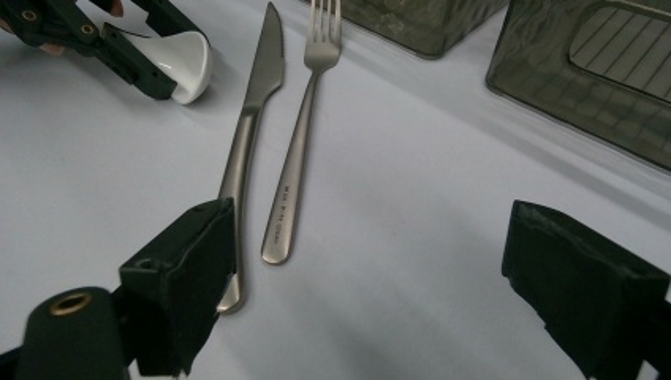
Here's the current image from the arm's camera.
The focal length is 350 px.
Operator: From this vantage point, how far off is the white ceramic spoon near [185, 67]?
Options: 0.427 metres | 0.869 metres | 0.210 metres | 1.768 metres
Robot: 0.210 metres
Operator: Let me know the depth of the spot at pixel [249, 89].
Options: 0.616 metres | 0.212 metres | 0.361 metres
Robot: 0.212 metres
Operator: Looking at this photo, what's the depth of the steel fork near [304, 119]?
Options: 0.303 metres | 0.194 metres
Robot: 0.194 metres
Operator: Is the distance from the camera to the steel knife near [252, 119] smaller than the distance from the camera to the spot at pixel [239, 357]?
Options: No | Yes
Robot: No
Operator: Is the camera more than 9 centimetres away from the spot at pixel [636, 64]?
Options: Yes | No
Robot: Yes
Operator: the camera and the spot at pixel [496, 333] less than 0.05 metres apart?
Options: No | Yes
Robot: No
